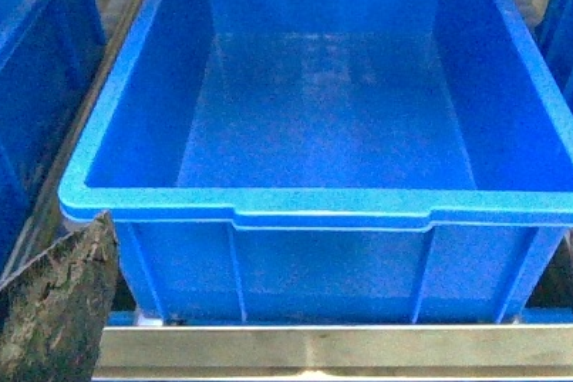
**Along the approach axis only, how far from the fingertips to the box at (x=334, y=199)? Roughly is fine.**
8 in

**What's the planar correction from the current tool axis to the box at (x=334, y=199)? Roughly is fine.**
right 1 in / down 6 in

